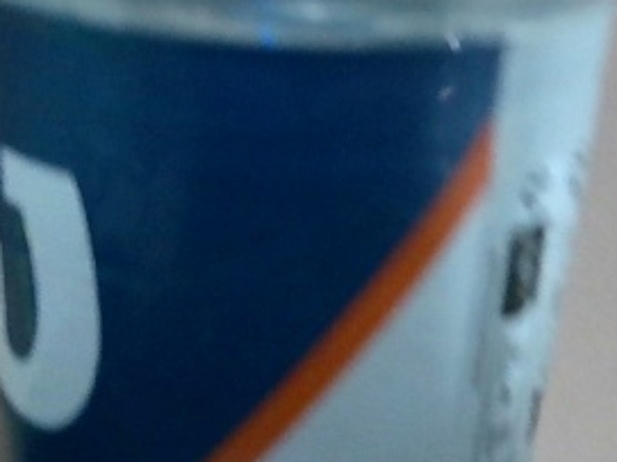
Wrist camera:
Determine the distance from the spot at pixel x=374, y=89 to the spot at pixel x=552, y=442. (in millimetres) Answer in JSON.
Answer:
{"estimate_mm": 133}
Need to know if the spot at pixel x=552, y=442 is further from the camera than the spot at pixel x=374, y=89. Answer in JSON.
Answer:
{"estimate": true}
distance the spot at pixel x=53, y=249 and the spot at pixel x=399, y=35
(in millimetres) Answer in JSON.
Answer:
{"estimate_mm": 44}
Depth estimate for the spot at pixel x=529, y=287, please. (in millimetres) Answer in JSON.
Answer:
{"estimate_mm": 121}
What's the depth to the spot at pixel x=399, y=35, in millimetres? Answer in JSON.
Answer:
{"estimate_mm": 87}
